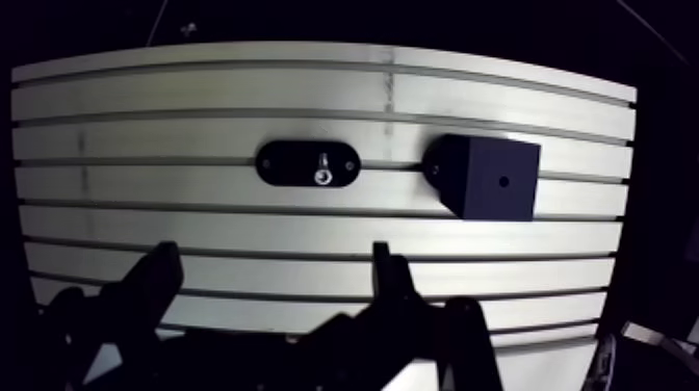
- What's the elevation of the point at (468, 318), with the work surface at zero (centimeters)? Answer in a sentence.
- It's 30.4 cm up.
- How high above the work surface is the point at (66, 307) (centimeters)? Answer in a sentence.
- Its height is 29.8 cm.
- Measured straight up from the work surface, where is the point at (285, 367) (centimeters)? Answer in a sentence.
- It's 32.5 cm up.
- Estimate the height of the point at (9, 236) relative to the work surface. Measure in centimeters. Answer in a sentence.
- It's 2.0 cm up.
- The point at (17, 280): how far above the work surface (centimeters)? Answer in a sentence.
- It's 2.0 cm up.
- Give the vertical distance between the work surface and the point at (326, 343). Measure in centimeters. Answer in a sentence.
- It's 31.5 cm up.
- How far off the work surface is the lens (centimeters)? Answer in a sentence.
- It's 40.3 cm up.
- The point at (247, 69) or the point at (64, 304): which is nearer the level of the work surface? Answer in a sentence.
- The point at (247, 69) is lower.
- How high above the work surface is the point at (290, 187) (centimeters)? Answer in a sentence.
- Its height is 0.0 cm.
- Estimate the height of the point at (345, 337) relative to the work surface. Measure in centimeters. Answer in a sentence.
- Its height is 31.3 cm.
